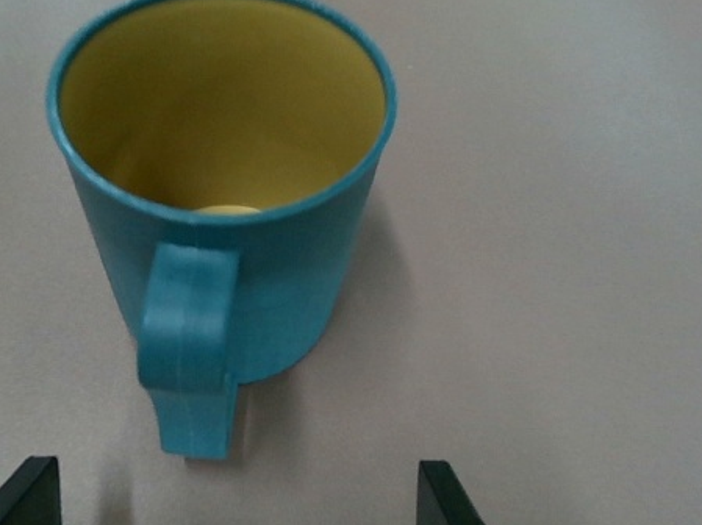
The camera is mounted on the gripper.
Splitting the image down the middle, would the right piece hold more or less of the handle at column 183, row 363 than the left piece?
Less
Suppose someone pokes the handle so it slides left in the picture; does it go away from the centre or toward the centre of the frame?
Away from the centre
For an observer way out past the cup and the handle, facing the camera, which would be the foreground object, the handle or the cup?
The cup
